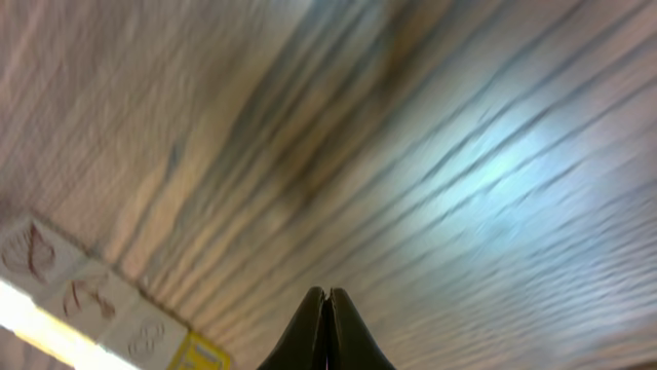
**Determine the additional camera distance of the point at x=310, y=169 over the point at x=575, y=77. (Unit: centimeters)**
2.7 centimeters

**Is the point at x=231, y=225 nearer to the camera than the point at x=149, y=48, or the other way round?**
the point at x=149, y=48

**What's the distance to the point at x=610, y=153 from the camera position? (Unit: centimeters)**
9.3 centimeters

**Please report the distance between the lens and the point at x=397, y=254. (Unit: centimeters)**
12.4 centimeters

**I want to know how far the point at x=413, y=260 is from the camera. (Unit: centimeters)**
12.4 centimeters

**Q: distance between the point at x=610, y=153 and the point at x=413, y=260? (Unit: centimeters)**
6.8 centimeters

